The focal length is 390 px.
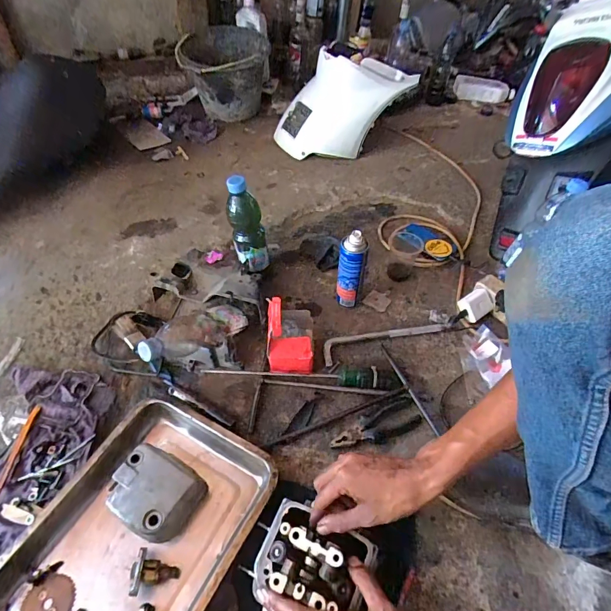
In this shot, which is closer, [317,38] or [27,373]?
[27,373]

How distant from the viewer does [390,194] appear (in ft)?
3.47

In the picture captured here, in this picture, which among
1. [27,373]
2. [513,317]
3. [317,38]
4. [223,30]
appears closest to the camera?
[513,317]

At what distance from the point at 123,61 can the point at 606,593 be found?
1731 mm

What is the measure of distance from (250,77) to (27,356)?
1.04 meters

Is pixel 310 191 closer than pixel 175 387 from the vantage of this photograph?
No

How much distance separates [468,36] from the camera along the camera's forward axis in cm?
147.3

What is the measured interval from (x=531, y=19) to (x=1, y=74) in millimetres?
2014

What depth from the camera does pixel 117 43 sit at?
4.471 ft

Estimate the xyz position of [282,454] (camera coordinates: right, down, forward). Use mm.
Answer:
(-37, 239, 625)

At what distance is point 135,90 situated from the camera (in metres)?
1.32

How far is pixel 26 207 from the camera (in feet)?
3.48

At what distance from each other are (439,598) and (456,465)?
21.0cm

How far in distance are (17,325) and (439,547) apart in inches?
34.08

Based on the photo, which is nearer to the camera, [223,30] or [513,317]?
[513,317]

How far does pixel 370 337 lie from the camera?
2.470ft

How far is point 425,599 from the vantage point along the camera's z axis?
0.50 m

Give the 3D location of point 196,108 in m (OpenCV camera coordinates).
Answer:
(-0.384, -0.697, 1.378)

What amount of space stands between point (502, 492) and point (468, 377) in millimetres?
211

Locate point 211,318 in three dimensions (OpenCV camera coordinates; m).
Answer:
(-0.166, 0.023, 0.686)

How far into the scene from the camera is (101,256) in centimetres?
90.6

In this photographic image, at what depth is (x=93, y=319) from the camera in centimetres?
78.7

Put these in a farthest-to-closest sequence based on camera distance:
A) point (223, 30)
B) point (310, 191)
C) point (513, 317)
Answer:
point (223, 30)
point (310, 191)
point (513, 317)
